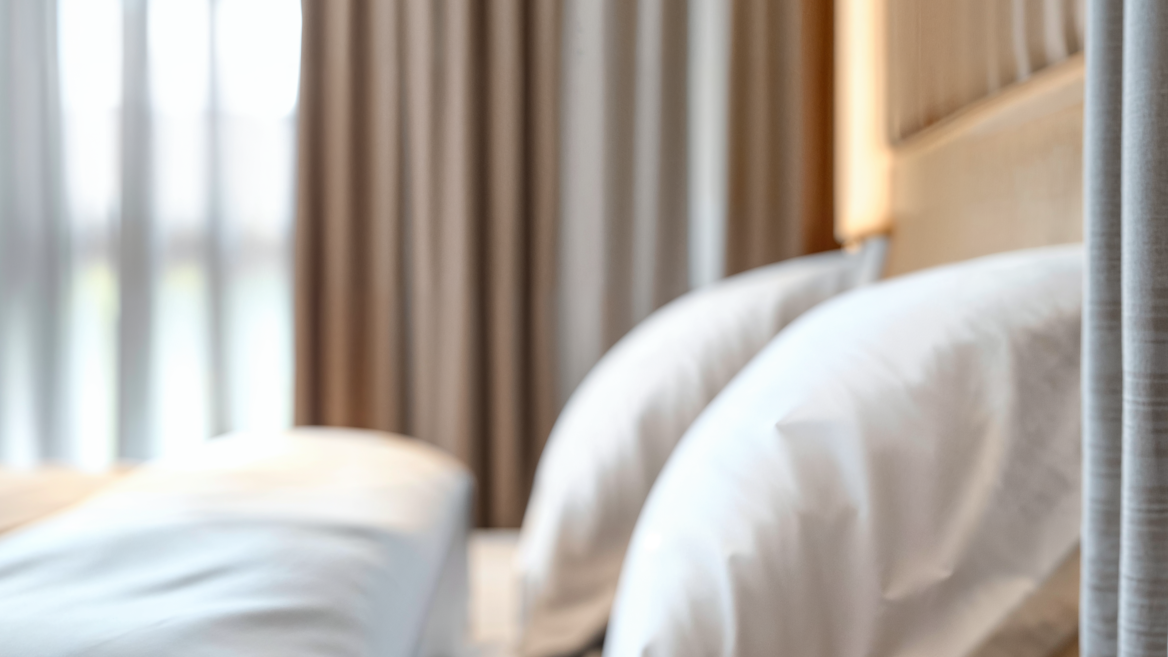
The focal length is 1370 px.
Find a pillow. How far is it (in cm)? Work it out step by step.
Position in the image: (644, 436)
Opposite edges: (519, 653), (876, 243)
Size in the image = √((876 − 519)² + (653 − 243)²) = 544 px
Physical size ≈ 50.0 cm
Distance = focal length × physical size / size in the image = 1370 × 50.0 / 544 = 125.9 cm
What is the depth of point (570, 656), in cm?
115.0
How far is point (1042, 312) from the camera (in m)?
0.81
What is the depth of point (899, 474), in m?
0.77
